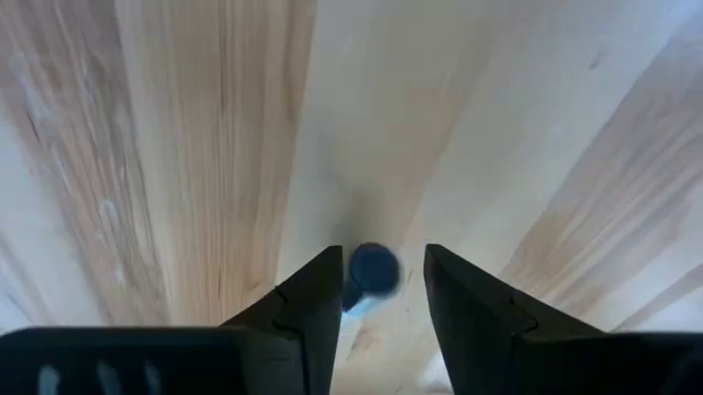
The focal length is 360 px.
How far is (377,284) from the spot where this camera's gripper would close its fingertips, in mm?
22

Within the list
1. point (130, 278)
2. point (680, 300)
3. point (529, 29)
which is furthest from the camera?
point (680, 300)

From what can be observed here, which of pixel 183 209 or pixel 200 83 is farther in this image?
pixel 183 209

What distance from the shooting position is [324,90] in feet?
0.305

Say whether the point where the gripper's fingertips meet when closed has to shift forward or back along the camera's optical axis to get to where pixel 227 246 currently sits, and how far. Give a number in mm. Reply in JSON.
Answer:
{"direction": "forward", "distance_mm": 25}

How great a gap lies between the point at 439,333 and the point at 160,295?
12.4cm

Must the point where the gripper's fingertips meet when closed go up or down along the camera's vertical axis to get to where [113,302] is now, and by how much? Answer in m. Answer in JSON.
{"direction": "down", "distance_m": 0.026}

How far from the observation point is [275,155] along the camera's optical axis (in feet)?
0.350

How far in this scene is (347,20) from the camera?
81 millimetres

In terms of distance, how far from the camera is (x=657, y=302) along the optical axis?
0.184 metres

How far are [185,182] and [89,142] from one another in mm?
27

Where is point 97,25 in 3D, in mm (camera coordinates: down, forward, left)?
(-40, 79, 58)

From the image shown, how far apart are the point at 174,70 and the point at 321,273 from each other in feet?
0.202

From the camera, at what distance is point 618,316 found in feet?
0.632

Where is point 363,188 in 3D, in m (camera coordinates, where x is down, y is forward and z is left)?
(-0.004, 0.118, -0.003)

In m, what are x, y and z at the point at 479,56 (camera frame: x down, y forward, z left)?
(-0.036, 0.089, -0.032)

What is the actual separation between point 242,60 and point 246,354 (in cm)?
7.3

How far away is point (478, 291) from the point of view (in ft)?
0.240

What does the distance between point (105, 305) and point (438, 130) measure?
6.39 inches

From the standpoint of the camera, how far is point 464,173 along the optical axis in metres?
0.115

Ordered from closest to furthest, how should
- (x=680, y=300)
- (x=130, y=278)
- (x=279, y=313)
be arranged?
(x=279, y=313) → (x=130, y=278) → (x=680, y=300)

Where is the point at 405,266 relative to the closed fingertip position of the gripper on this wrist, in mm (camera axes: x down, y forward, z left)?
(8, 40, -12)

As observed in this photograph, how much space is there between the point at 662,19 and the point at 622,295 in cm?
14.4

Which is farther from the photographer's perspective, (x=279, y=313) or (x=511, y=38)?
(x=511, y=38)

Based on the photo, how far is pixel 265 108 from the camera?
0.096 metres

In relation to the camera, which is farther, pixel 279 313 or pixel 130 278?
pixel 130 278

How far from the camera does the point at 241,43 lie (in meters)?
0.084
